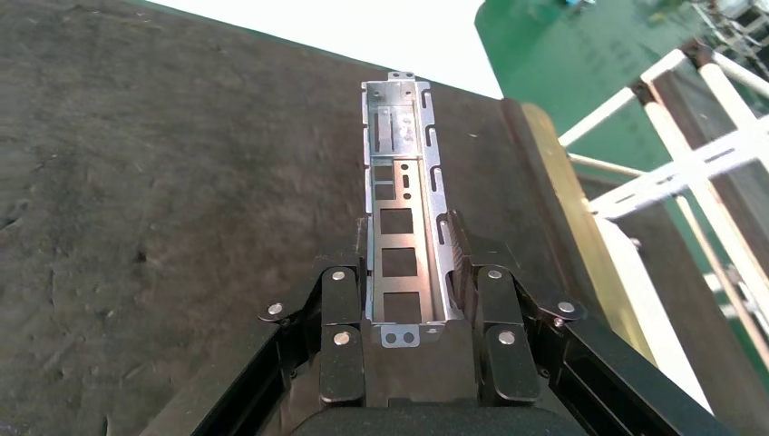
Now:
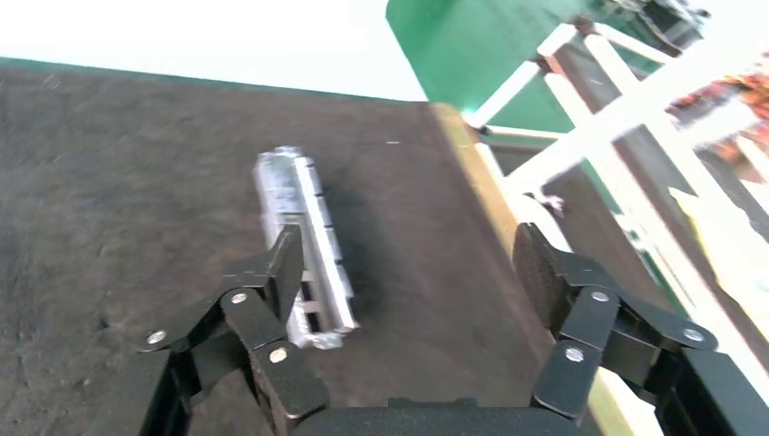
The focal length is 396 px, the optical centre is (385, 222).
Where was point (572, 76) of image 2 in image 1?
[674, 106]
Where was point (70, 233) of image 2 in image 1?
[128, 160]
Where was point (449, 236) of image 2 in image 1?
[522, 243]
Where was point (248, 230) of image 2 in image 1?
[307, 192]
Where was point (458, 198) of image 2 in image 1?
[537, 205]
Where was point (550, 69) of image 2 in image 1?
[652, 96]
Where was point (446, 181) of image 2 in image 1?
[526, 184]
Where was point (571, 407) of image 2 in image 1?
on the gripper
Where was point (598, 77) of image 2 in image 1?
[704, 110]
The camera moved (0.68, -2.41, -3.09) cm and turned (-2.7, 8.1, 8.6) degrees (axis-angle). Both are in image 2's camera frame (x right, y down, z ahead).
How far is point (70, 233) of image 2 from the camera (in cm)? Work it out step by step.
Match in image 1: (128, 160)
Lens distortion: small
With the camera's turn undone = (128, 160) rotated by (2.7, -8.1, -8.6) degrees = (29, 181)
Parallax in y = 181 - 233 = -52 px
Pixels from centre = 181 - 222 = -41 px
Depth = (focal length * move down - pixels from centre * move ahead) / parallax = (396 * (-2.41) - (-41) * (-3.09)) / (-52) = (-954.36 - 126.69) / (-52) = -1081.05 / (-52) = 20.8 cm
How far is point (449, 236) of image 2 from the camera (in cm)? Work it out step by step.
Match in image 1: (522, 243)
Lens distortion: small
With the camera's turn undone = (522, 243) rotated by (2.7, -8.1, -8.6) degrees = (462, 208)
Parallax in y = 208 - 236 = -28 px
Pixels from centre = 208 - 222 = -14 px
Depth = (focal length * move down - pixels from centre * move ahead) / parallax = (396 * (-2.41) - (-14) * (-3.09)) / (-28) = (-954.36 - 43.26) / (-28) = -997.62 / (-28) = 35.6 cm
